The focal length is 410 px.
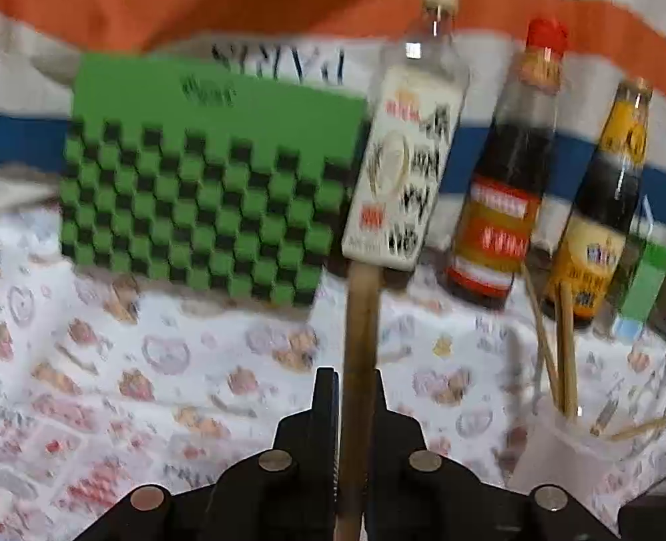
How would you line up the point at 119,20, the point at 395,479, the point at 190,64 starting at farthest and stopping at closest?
the point at 119,20
the point at 190,64
the point at 395,479

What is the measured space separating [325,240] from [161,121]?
0.389ft

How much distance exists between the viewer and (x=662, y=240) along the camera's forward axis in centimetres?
36.3

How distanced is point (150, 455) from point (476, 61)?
40.6cm

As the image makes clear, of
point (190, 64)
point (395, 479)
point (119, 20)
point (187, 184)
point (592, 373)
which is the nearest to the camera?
point (395, 479)

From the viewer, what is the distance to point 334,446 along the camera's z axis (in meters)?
0.087

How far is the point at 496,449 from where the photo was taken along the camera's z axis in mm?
356

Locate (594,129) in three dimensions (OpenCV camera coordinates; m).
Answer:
(0.238, -0.130, 0.303)

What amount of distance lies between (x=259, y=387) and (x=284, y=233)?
130mm

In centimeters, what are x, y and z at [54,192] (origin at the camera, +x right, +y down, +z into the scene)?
(-24.6, -6.9, 29.7)

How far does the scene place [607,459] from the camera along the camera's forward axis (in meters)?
0.243

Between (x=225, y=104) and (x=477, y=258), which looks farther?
(x=477, y=258)

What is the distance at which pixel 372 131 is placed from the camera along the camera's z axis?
27.6 cm

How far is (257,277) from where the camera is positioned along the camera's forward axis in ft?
0.811

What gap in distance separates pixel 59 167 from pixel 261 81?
208 millimetres

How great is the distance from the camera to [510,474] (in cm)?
33.9

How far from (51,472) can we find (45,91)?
0.289 meters

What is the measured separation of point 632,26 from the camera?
258 mm

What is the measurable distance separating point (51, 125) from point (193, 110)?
0.158 meters

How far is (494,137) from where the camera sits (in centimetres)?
30.3

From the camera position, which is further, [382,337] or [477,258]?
[477,258]

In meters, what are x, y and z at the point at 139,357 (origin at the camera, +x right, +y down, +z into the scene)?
(-0.146, 0.065, 0.280)

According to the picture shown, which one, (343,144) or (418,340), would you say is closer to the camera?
(343,144)
